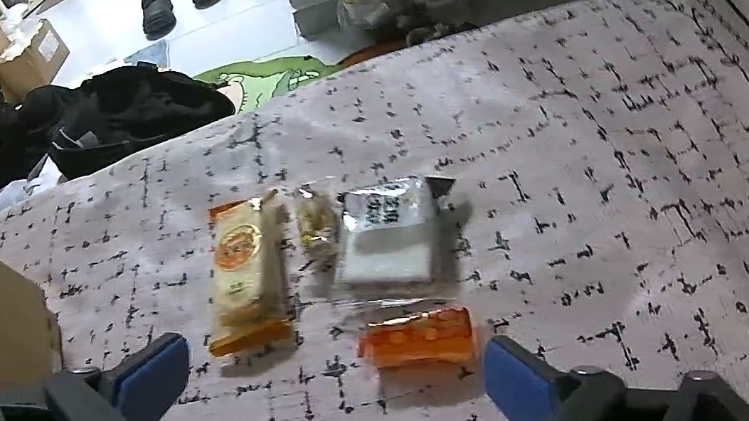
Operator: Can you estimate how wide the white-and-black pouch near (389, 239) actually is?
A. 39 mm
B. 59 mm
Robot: B. 59 mm
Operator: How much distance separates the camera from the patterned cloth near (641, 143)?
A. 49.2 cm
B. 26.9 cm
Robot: B. 26.9 cm
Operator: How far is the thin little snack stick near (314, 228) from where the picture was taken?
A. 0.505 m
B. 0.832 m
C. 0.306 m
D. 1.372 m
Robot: C. 0.306 m
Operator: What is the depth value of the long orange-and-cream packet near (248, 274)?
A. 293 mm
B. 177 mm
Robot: A. 293 mm
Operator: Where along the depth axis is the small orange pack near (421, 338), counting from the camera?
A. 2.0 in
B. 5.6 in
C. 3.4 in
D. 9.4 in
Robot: D. 9.4 in
